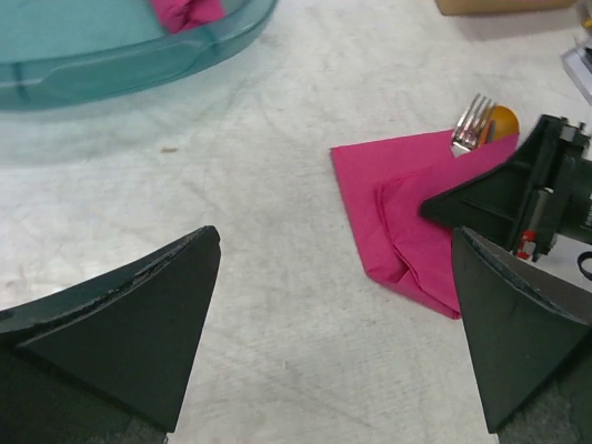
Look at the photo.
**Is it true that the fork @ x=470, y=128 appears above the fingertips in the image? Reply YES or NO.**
YES

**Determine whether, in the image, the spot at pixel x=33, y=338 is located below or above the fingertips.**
below

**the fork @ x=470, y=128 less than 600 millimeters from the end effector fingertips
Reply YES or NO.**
YES

